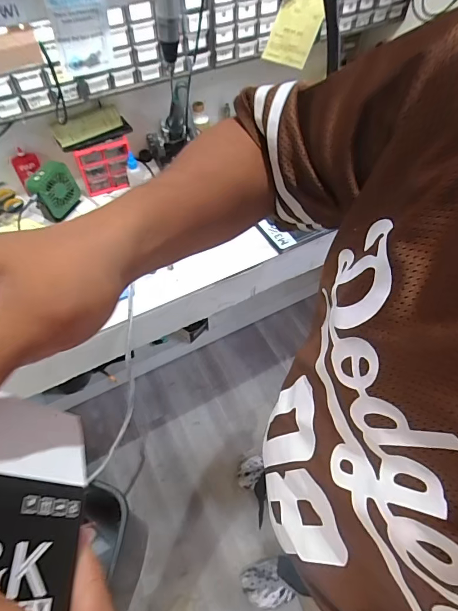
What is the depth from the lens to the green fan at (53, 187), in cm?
85.9
